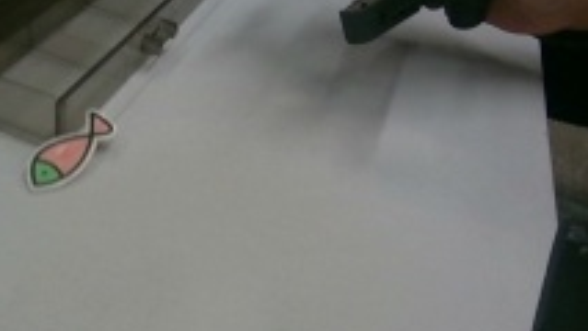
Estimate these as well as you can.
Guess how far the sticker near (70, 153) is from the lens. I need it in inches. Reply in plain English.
The sticker near (70, 153) appears at a camera distance of 11.3 inches.
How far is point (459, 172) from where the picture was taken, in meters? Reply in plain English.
The z-distance from the camera to point (459, 172) is 0.354 meters.
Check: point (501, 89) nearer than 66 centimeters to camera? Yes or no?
Yes.
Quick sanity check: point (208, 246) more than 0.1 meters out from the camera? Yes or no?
Yes.
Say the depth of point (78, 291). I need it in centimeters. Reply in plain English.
The range from the camera to point (78, 291) is 23.1 centimeters.
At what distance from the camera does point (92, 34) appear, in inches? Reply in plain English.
Along the camera's viewing axis, point (92, 34) is 15.4 inches out.
